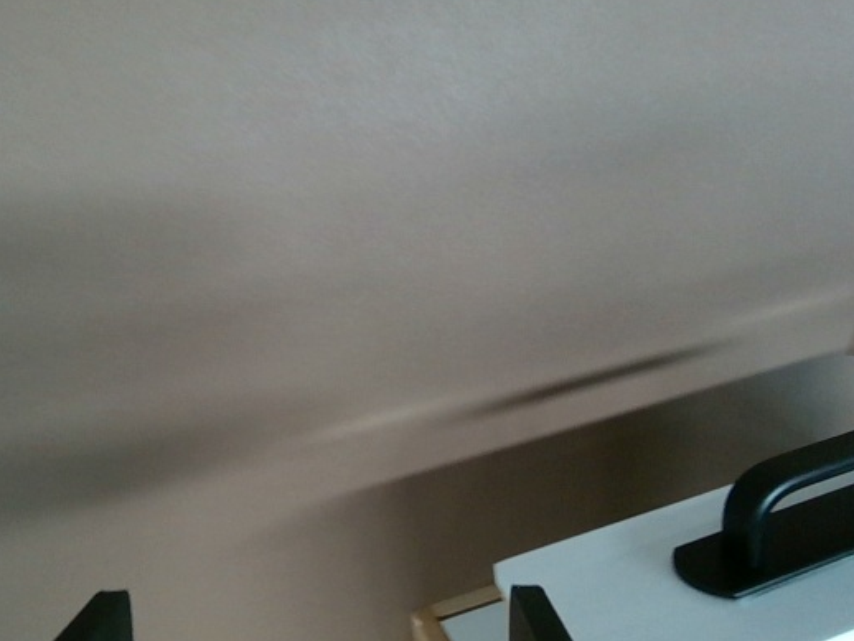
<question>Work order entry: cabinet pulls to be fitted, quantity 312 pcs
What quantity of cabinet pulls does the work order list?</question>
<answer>The work order lists 312 pcs of cabinet pulls.</answer>
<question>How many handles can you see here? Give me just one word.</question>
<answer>One</answer>
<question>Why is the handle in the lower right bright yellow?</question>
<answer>It's black, not yellow.</answer>
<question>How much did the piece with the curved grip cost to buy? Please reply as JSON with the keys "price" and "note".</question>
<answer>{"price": null, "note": "The photo doesn't show what it cost, so I can't tell."}</answer>
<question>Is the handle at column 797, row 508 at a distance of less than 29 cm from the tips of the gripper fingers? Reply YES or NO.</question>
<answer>YES</answer>
